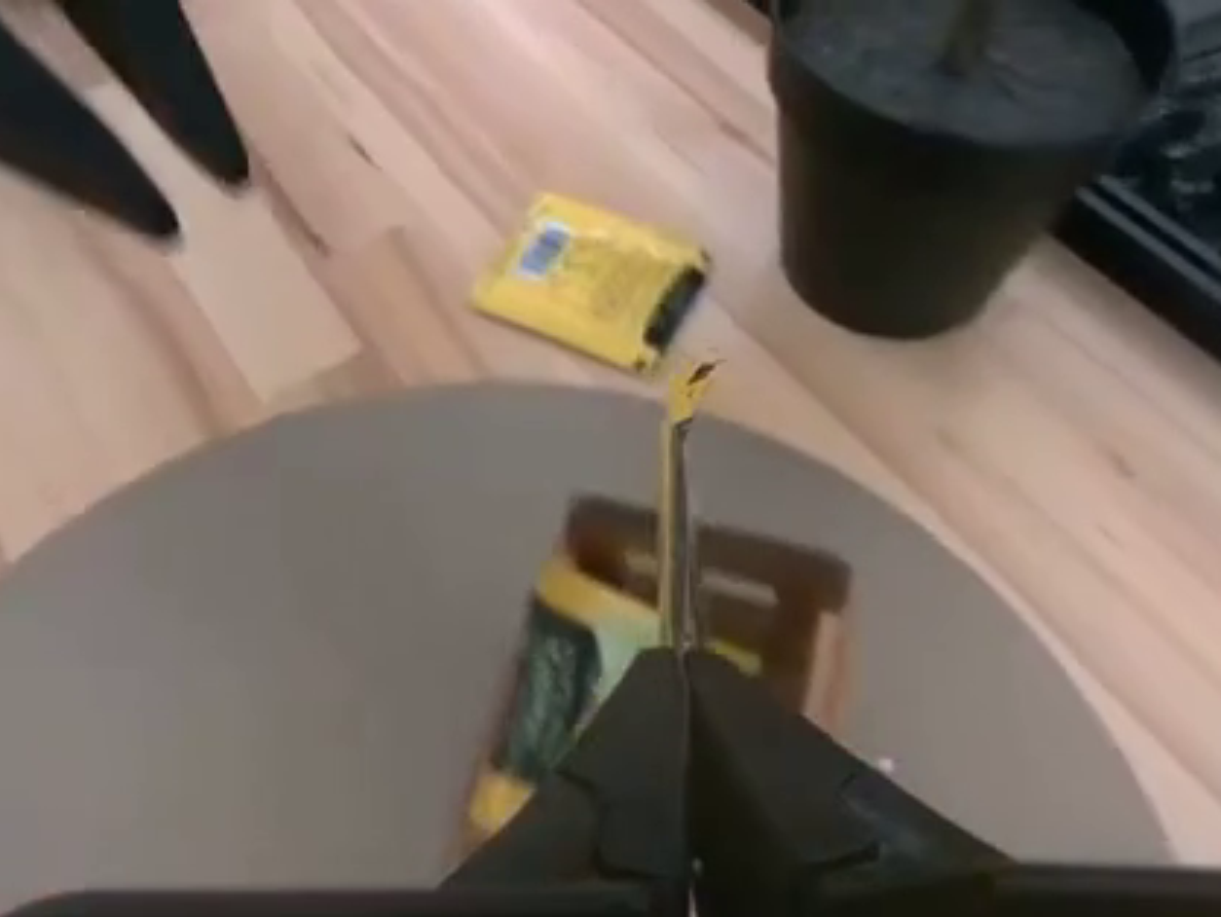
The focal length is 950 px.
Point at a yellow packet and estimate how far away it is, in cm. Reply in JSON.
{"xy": [594, 278], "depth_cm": 35.3}
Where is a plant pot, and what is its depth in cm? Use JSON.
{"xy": [921, 202], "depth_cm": 28.0}
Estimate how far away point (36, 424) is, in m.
0.326
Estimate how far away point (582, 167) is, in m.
0.394
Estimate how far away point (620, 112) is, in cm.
41.2
